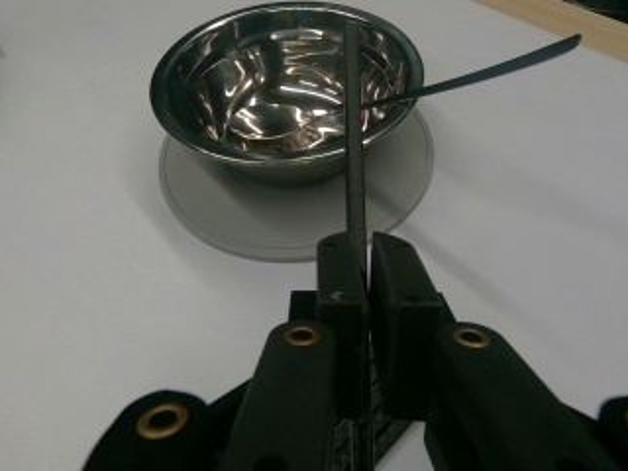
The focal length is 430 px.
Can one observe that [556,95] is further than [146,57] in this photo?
No

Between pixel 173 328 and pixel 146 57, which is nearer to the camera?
pixel 173 328

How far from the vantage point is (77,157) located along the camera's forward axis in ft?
0.855

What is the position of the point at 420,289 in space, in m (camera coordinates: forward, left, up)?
(0.074, -0.019, -0.009)

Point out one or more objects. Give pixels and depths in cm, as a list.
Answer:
- thin black stick [352,148]: 12.1 cm
- black utensil [499,69]: 16.7 cm
- bowl [285,89]: 26.2 cm
- mat [297,220]: 22.0 cm

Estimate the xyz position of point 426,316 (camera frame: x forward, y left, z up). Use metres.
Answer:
(0.070, -0.019, -0.014)

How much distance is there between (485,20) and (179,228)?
28.7 cm

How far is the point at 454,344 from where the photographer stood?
0.215 feet

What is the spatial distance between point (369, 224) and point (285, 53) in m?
0.123

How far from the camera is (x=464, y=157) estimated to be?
247mm

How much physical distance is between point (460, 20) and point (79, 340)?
0.342m

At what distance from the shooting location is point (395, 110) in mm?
195

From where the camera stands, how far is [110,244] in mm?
222

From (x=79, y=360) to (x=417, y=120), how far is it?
221 mm

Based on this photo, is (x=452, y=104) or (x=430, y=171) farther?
(x=452, y=104)

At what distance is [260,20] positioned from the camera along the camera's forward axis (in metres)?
0.254

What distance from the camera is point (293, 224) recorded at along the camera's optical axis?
0.719ft

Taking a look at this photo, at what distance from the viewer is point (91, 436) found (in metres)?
0.168
